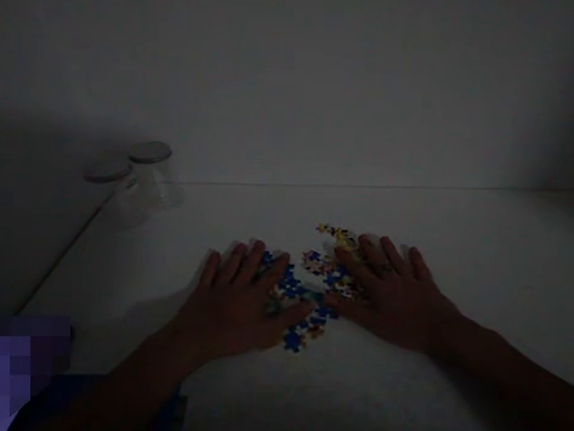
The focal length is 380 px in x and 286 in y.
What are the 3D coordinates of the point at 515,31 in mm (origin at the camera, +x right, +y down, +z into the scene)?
(311, -328, 460)

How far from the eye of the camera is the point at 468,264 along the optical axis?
21.58 inches

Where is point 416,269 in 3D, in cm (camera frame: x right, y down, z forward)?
(15.1, 7.9, 46.9)

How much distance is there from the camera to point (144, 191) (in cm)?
52.6

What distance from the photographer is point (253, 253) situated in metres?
0.480

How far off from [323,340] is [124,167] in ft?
1.102

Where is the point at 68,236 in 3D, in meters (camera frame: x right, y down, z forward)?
(-0.276, 0.032, 0.495)

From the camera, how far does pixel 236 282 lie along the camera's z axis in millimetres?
452

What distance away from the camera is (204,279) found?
0.453 metres

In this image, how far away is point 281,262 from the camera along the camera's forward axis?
473 millimetres

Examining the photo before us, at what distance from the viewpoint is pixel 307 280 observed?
0.467 metres

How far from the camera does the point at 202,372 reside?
0.387 m

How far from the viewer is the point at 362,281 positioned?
45.6 centimetres
